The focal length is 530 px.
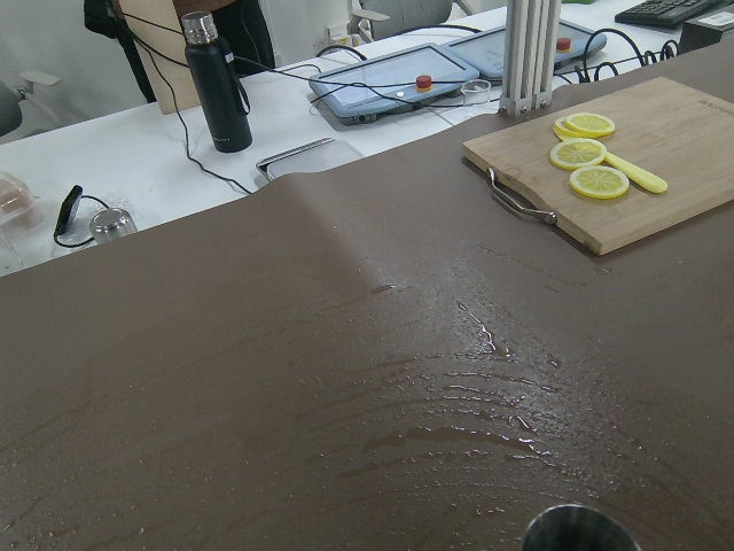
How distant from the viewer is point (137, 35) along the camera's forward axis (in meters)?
1.019

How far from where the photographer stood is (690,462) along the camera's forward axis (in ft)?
1.135

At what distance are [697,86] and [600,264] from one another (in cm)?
42.9

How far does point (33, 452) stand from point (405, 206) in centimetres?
41.6

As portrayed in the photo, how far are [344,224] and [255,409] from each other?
24.3 cm

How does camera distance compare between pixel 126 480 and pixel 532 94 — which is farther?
pixel 532 94

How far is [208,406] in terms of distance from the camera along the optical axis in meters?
0.422

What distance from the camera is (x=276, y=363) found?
44.8 cm

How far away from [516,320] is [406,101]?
64.1 centimetres

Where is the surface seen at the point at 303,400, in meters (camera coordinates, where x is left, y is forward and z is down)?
(0.050, 0.417, 0.095)

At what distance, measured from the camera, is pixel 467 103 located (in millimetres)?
996

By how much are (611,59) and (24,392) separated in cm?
114.1

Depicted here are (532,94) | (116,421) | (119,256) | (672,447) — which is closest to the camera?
(672,447)

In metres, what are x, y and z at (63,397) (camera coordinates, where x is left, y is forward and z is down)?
(0.255, 0.446, 0.100)

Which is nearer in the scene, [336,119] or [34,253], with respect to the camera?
[34,253]

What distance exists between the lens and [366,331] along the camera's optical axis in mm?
464

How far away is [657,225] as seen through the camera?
0.511 m

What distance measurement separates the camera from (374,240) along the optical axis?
558mm

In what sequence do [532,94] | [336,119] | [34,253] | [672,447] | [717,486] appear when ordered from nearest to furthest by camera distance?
[717,486] → [672,447] → [532,94] → [34,253] → [336,119]

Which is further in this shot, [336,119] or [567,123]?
[336,119]

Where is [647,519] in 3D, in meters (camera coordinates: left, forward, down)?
(-0.170, 0.323, 0.146)

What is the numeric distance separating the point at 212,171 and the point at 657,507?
816 mm

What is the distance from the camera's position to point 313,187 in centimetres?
64.2
